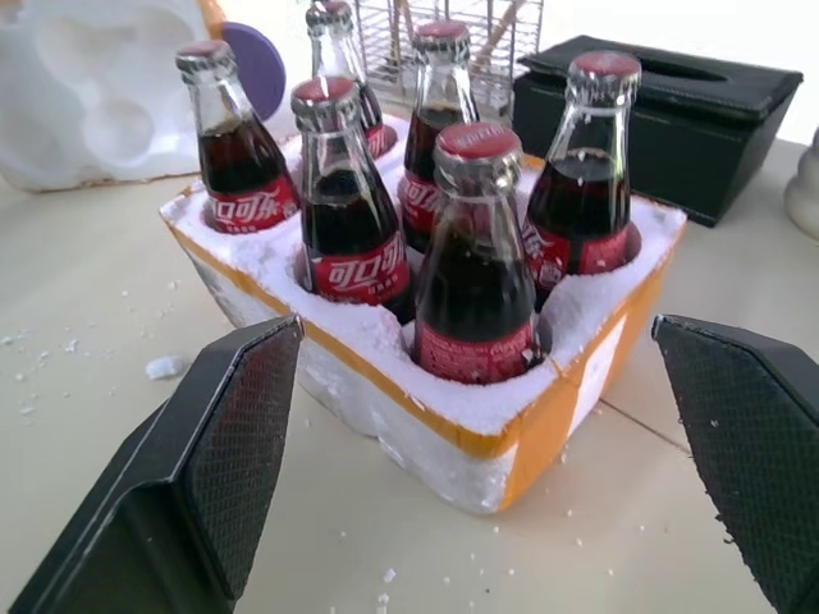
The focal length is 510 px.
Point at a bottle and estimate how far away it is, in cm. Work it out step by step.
Pixel: (246, 175)
Edges: (219, 41), (257, 230)
Size in pixels = √((257 - 219)² + (230 - 41)²) = 193 px
Actual size ≈ 9.6 cm
Distance from the camera = focal length × actual size / size in pixels = 510 × 9.6 / 193 = 25.4 cm
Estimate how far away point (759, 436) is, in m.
0.070
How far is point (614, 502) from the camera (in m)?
0.256
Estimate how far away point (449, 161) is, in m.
0.162
